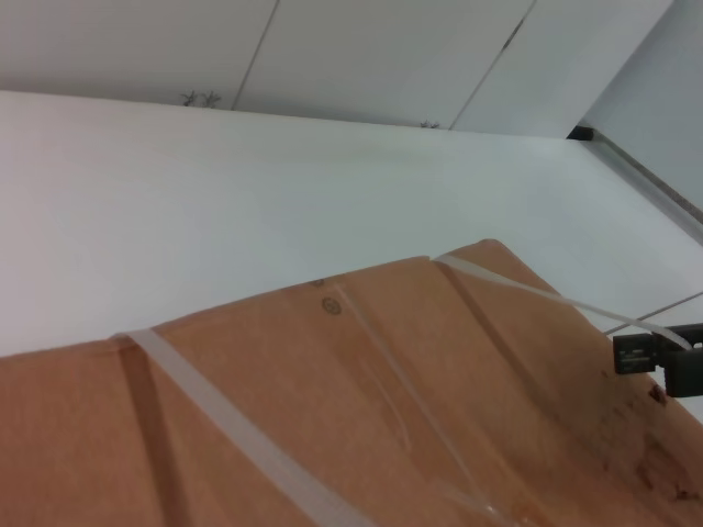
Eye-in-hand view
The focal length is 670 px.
The depth of the surface at (162, 417) is 38.8 cm.
From the lens, the surface at (197, 388) is about 41.4 cm away.
The picture puts the surface at (334, 328) at a depth of 51.2 cm.
The surface at (551, 77) sits 103.8 cm from the camera.
The estimated distance from the surface at (317, 154) to the surface at (607, 62) is 61.5 cm.
From the viewpoint of this photo, the surface at (222, 158) is 65.3 cm away.
